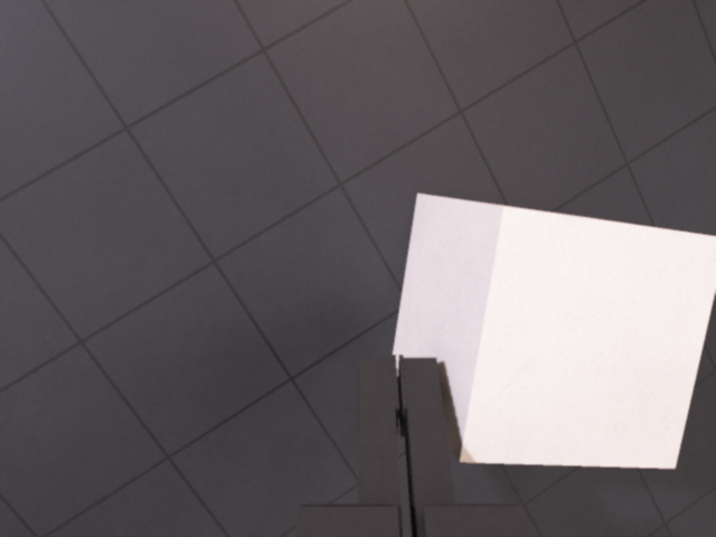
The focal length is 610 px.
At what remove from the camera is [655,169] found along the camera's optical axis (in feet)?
0.630

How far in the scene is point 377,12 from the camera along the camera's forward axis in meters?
0.165

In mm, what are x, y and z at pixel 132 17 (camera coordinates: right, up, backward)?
(-56, 62, -152)

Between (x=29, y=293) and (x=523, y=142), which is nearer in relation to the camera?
(x=29, y=293)

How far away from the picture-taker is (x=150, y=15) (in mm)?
153

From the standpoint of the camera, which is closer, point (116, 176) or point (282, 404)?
point (116, 176)

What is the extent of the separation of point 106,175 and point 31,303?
0.038 metres

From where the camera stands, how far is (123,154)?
157mm

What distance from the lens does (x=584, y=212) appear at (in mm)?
189

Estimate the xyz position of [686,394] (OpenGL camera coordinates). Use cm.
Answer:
(7.6, -2.9, -14.1)

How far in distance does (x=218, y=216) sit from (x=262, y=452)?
0.070 metres

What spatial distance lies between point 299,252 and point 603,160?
0.097 m

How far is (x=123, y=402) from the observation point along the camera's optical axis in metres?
0.167

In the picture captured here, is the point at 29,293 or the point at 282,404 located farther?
the point at 282,404

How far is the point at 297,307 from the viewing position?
6.84 inches

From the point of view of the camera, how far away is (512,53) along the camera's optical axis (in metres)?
0.175

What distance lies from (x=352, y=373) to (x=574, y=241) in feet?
0.260
